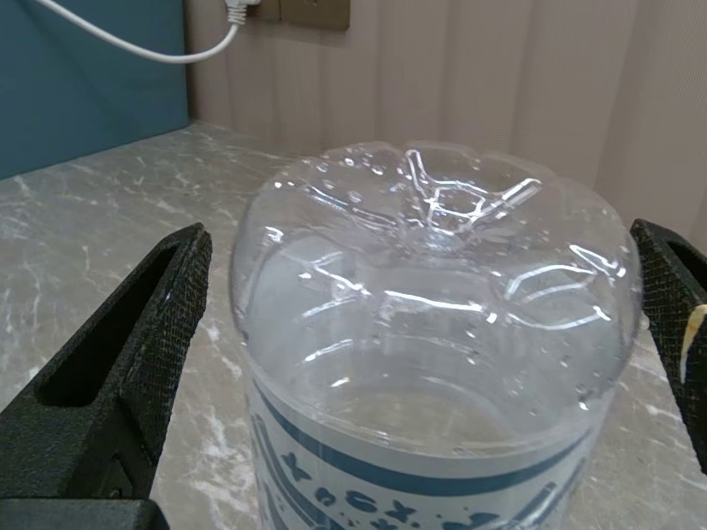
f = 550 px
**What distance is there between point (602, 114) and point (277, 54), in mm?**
360 mm

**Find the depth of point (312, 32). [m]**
0.58 m

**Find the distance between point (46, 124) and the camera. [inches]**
23 in

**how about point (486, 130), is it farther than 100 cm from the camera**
no

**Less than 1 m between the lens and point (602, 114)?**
yes

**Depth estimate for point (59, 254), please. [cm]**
44 cm

